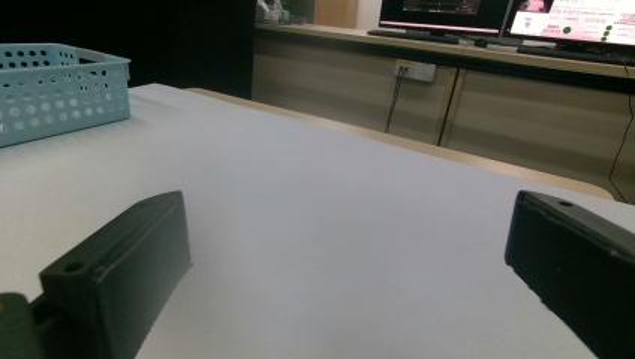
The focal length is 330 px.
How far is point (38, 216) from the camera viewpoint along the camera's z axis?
0.859ft

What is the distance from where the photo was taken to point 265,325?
0.19m

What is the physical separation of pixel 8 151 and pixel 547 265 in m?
0.49

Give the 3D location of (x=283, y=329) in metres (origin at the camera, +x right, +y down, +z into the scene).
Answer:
(-0.019, 0.087, 0.186)

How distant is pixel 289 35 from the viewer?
1323 mm

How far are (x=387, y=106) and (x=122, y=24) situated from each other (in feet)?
3.50

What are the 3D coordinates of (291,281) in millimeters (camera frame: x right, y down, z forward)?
(-17, 69, 218)

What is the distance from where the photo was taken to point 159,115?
50.0 centimetres

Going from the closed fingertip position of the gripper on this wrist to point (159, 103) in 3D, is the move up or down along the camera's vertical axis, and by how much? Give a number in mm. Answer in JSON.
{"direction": "up", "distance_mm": 133}

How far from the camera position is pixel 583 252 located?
0.07m

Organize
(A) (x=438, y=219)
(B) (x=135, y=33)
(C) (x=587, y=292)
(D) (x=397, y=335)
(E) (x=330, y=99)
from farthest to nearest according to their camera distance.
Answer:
(E) (x=330, y=99) → (B) (x=135, y=33) → (A) (x=438, y=219) → (D) (x=397, y=335) → (C) (x=587, y=292)

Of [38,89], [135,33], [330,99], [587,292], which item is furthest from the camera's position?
[330,99]

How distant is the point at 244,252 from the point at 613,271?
214 mm

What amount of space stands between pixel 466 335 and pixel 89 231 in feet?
0.91

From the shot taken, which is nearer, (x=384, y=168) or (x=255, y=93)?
(x=384, y=168)

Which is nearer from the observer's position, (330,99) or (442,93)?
(442,93)

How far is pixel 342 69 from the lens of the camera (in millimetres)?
1543

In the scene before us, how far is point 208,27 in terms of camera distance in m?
1.21

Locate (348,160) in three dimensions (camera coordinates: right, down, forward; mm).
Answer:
(38, -21, 395)

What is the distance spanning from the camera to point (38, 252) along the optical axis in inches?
8.92

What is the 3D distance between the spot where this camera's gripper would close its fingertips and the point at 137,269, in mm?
68

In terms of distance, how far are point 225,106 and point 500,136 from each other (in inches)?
48.13

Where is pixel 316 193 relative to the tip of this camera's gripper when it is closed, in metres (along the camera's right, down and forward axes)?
(-0.009, 0.008, 0.209)

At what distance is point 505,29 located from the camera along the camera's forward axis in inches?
57.42

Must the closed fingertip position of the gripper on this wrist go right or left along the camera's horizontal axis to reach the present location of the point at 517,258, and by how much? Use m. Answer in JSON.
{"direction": "right", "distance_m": 0.045}

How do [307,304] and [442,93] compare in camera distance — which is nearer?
[307,304]

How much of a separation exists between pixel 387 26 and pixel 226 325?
1.84 m
